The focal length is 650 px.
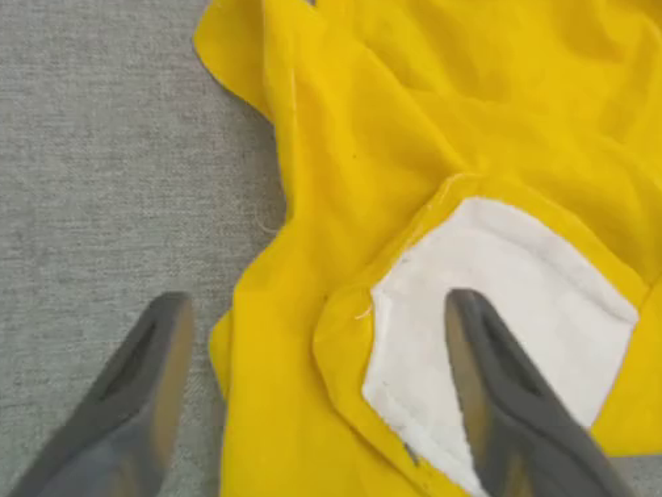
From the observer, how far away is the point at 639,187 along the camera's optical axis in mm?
158

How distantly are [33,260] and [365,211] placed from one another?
0.256ft

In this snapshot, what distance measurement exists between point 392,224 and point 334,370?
0.038m

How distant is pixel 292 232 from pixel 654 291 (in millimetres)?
90

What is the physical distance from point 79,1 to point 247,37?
0.156ft

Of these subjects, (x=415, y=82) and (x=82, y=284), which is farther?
(x=415, y=82)

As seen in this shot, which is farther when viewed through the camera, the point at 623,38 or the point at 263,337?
the point at 623,38

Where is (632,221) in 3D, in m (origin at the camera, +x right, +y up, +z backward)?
(0.073, 0.006, -0.157)

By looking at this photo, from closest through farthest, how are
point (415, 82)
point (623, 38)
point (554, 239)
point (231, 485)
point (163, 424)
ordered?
1. point (163, 424)
2. point (231, 485)
3. point (554, 239)
4. point (415, 82)
5. point (623, 38)

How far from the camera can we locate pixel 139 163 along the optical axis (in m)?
0.159

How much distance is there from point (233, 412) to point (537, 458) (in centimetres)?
7.4

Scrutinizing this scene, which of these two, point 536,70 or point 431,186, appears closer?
point 431,186

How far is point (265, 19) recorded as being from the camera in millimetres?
155

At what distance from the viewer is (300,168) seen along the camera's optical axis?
0.493ft

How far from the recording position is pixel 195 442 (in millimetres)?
140

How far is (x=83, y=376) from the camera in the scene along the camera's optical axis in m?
0.138

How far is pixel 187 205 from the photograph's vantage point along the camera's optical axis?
159mm

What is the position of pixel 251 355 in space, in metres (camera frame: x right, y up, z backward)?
(-0.017, -0.023, -0.138)

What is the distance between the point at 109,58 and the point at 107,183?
0.037m

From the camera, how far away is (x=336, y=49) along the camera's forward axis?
0.162 m

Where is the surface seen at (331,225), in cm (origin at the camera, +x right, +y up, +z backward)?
(0.0, 0.5, -15.0)

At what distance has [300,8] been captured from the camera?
0.161 m

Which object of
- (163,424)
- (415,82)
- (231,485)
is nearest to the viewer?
(163,424)
